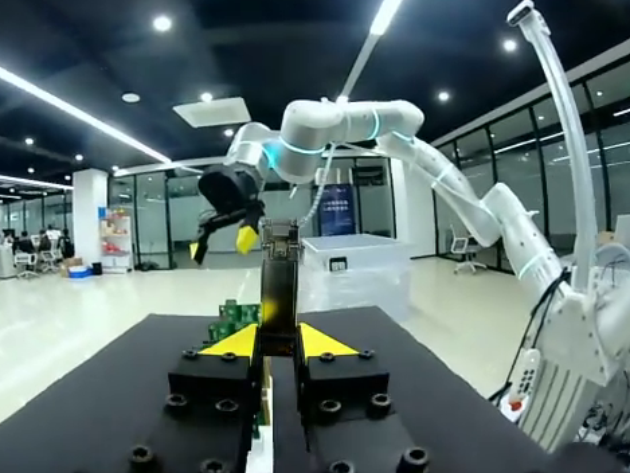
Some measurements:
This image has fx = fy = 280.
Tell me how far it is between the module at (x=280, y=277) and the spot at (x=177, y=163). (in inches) 247.5 in
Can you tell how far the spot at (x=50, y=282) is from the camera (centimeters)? 344.9 cm
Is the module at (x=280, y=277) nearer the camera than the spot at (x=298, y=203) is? yes
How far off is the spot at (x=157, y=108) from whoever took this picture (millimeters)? 3213 mm
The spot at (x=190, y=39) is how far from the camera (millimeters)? 2014 mm
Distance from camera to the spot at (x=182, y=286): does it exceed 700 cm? no
